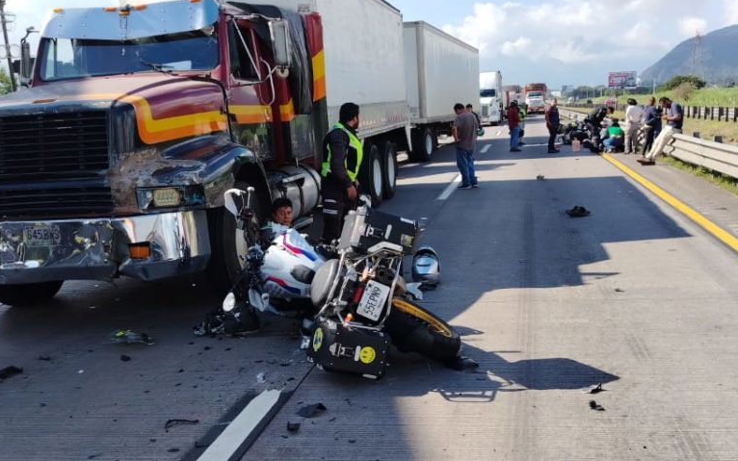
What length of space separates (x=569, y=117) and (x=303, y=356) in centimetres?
4650

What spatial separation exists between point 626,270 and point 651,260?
0.59 meters

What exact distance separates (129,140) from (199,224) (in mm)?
857

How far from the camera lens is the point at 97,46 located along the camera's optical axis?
825cm

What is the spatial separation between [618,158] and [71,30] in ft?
54.7

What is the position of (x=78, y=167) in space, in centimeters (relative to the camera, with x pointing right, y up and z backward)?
(-228, 49, -623)

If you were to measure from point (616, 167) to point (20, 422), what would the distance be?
16.5 m

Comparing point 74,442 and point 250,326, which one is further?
point 250,326

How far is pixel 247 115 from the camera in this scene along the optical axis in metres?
8.29

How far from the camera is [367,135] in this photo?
45.3ft

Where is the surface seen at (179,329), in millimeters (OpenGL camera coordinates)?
(-1569, -825, -6492)

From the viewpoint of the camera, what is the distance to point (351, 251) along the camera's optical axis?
16.7 ft

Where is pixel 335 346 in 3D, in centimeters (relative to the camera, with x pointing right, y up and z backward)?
(-21, -73, -488)

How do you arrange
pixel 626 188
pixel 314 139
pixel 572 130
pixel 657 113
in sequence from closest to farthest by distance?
pixel 314 139 < pixel 626 188 < pixel 657 113 < pixel 572 130

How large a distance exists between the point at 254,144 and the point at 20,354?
3.44 metres

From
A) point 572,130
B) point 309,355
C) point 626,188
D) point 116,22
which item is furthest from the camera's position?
point 572,130

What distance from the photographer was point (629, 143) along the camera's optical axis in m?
23.0

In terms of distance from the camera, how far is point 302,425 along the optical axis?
4.34m

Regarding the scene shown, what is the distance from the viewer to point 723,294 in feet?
21.9

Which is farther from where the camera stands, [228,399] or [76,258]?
[76,258]

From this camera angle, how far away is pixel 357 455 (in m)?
3.92

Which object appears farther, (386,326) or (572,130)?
(572,130)

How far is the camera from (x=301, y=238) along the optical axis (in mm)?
6407
